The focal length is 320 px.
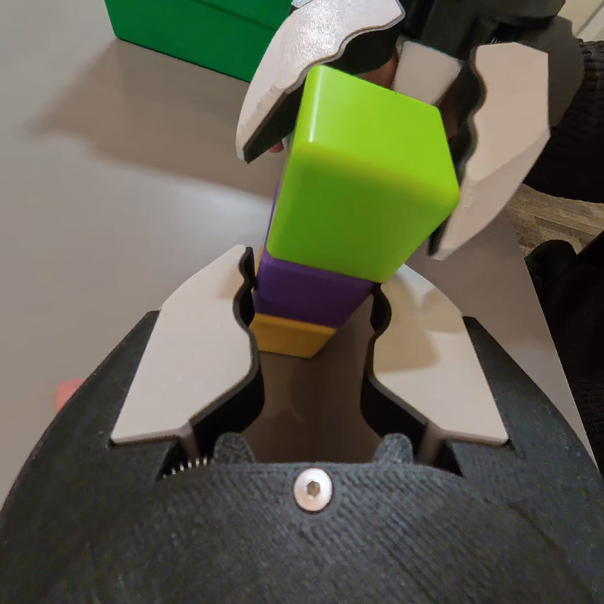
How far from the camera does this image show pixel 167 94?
24.5cm

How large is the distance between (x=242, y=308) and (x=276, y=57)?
3.08 inches

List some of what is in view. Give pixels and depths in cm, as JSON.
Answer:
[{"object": "yellow cube", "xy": [292, 339], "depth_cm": 15.1}, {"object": "grey table", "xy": [63, 222], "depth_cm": 17.8}, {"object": "lime-green cube", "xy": [362, 190], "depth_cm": 7.1}, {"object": "purple cube", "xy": [308, 288], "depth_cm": 11.0}]

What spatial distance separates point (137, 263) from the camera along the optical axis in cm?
17.8

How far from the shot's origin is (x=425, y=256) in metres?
0.238

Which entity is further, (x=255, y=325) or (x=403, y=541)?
(x=255, y=325)

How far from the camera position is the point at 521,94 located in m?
0.094

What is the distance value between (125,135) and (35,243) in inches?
3.88

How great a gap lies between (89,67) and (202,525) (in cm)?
31.9

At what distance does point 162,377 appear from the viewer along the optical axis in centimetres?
7.6

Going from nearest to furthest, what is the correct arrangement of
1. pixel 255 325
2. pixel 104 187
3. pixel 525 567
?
pixel 525 567, pixel 255 325, pixel 104 187

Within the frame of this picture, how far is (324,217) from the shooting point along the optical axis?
80mm

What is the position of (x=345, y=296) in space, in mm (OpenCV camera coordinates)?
(16, -3, 112)

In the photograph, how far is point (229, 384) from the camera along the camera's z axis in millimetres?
74

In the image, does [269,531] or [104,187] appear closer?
[269,531]

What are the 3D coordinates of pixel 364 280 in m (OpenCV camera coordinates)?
(0.021, -0.008, 0.105)

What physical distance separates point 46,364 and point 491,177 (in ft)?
0.612

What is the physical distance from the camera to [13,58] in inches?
8.67
